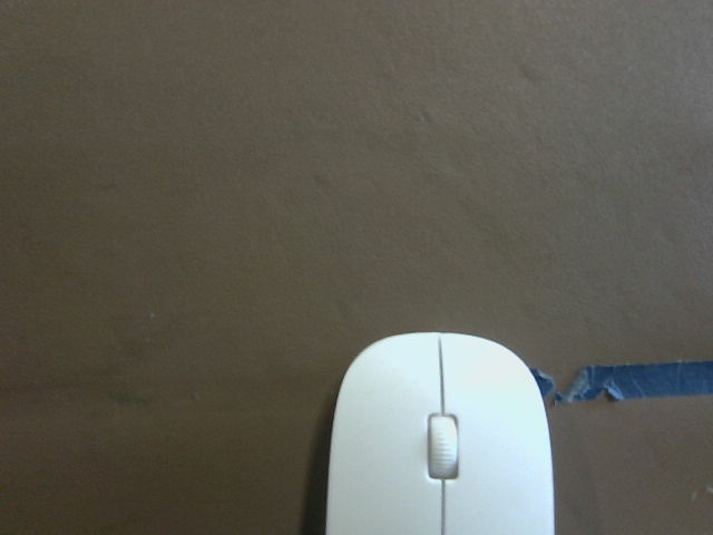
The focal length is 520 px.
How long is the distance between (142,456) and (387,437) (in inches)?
2.87

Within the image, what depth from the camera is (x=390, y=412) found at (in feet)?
0.43

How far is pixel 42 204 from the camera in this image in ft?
0.49

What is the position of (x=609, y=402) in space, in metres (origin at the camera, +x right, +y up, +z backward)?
(0.072, -0.038, -0.148)

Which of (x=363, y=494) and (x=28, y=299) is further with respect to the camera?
(x=28, y=299)

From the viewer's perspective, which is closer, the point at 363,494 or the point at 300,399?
the point at 363,494

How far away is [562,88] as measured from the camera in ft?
0.48

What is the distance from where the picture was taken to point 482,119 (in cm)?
14.8

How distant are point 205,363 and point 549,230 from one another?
0.10m

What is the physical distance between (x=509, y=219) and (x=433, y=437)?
6.4 centimetres

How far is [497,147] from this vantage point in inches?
5.82

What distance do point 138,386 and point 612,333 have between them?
0.447ft

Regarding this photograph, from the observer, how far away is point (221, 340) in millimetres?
148

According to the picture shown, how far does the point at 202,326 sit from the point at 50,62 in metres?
0.09

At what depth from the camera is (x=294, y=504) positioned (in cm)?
14.8

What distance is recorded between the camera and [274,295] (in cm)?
14.8

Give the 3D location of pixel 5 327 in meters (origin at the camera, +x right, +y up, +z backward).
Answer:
(-0.101, -0.016, -0.149)

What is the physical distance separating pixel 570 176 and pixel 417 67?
2.12 inches

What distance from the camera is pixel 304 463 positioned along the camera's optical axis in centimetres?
14.8

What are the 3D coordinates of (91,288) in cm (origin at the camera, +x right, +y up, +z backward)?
(-7.6, -0.5, -14.9)
